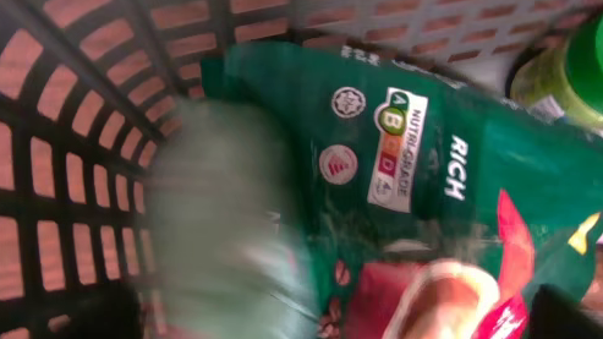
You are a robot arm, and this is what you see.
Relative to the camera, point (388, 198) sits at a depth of 0.155 m.
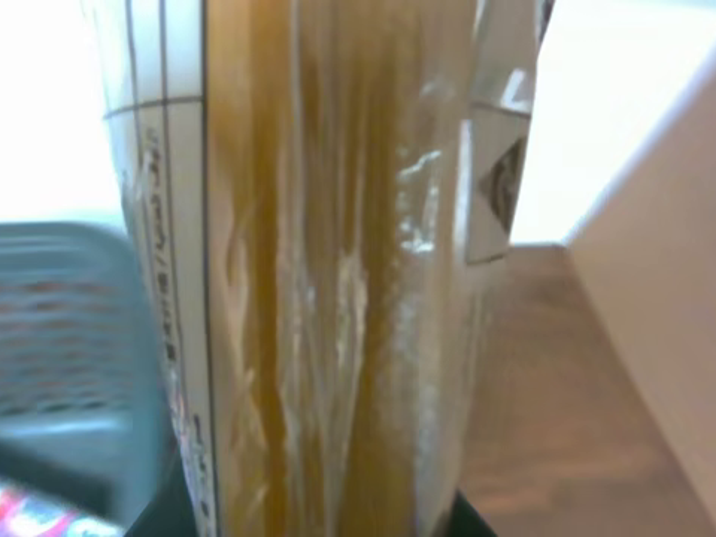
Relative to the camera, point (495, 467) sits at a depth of 0.553 m.
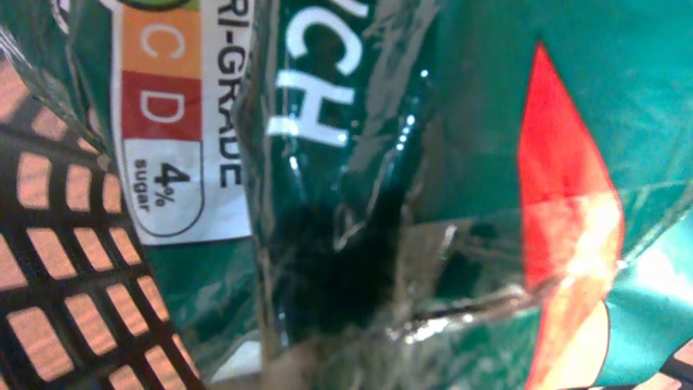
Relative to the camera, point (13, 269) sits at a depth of 0.125 m.
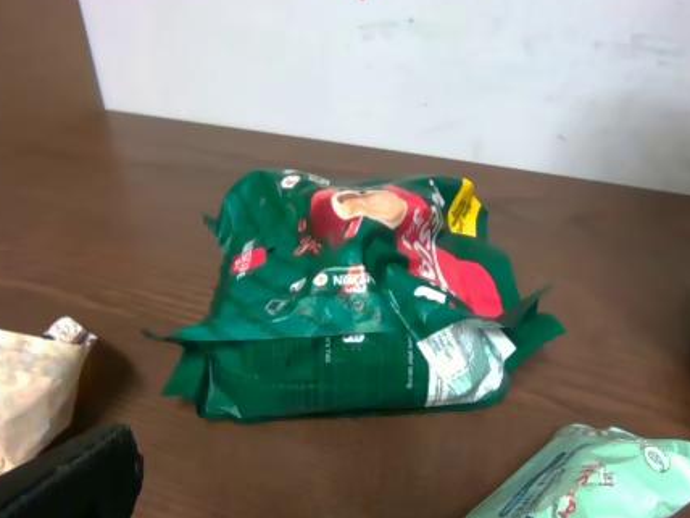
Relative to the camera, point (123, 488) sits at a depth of 0.093 m.
